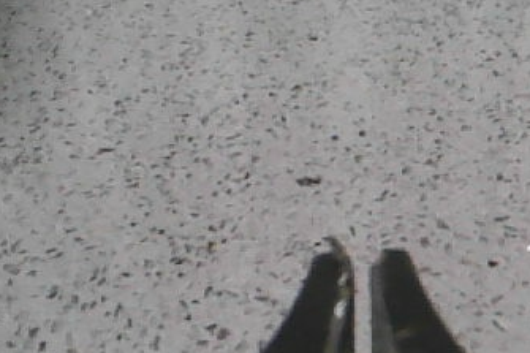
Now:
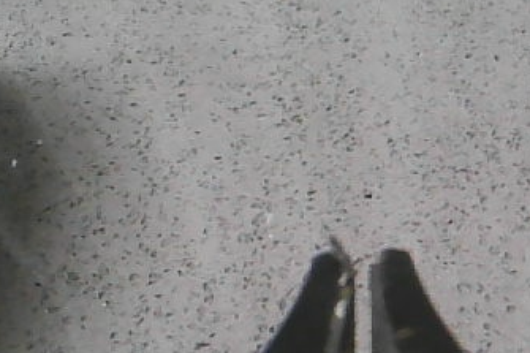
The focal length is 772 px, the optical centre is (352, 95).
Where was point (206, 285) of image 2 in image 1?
[119, 102]
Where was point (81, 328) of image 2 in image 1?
out of view
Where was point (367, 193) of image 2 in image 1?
[312, 36]
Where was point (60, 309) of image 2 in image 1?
out of view
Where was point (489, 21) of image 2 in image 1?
out of view
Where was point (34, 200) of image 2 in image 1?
out of view
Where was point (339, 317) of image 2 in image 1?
on the gripper
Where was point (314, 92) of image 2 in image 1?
out of view
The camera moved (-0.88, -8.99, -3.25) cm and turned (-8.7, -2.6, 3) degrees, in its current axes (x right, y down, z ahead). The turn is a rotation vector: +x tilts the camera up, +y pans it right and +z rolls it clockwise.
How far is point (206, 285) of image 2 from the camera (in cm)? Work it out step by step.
Match in image 1: (119, 102)
Lens distortion: small
Without the rotation = (119, 102) rotated by (8.7, 2.6, -3) degrees = (152, -4)
Disparity in y = -4 - 285 = -289 px
Pixels from centre = -4 - 95 = -99 px
Depth = (focal length · move down - pixels from centre · move ahead) / disparity = (772 · (-8.99) - (-99) · (-3.25)) / (-289) = (-6940.28 - 321.75) / (-289) = -7262.03 / (-289) = 25.1 cm
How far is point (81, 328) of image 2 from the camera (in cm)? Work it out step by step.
Match in image 1: out of view, so can't triangulate
Depth ≈ 24.5 cm
